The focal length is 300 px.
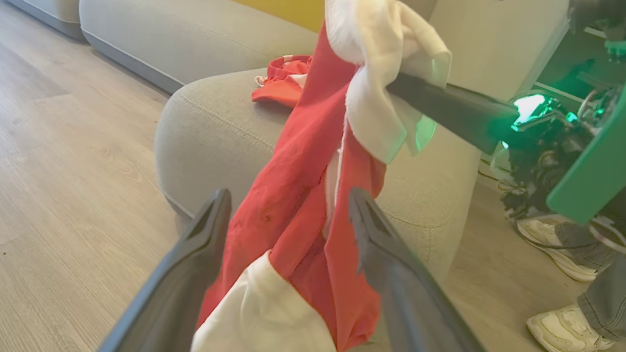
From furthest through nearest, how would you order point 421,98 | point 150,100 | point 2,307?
point 150,100 > point 2,307 > point 421,98

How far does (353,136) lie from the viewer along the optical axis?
0.164m

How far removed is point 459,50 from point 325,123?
1.828 meters

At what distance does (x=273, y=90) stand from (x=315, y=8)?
1118 mm

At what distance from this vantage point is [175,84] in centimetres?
112.4

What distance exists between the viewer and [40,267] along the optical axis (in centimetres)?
54.0

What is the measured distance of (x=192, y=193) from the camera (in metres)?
0.568

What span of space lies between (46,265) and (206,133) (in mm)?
420

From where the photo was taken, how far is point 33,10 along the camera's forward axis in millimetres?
1509

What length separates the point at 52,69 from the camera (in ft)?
3.833

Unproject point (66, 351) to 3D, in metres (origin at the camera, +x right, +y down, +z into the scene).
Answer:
(-0.395, 0.282, 0.453)

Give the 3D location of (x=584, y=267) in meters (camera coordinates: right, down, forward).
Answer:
(0.820, 0.277, 0.916)

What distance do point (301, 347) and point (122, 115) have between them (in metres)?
1.126

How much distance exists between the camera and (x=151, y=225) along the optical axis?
2.275ft

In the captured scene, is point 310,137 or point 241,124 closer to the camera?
point 310,137

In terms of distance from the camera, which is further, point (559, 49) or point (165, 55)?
point (559, 49)

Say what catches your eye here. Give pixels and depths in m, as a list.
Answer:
- hanging red cloth (295, 238): 0.201 m

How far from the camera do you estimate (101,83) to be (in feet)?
3.871
